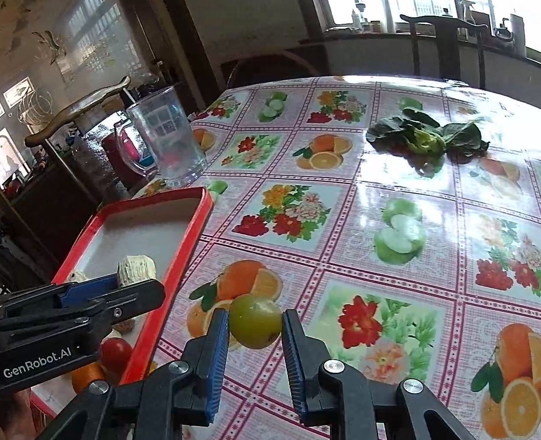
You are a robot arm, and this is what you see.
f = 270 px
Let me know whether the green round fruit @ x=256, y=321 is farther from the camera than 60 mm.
Yes.

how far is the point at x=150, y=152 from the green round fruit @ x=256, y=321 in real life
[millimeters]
Roughly 360 mm.

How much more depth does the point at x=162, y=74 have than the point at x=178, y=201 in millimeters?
Roughly 1039 mm.

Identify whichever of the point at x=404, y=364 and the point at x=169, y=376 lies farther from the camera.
The point at x=404, y=364.

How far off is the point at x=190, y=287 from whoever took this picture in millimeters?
Roughly 244 mm.

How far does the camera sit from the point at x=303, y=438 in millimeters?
Roughly 123 mm.

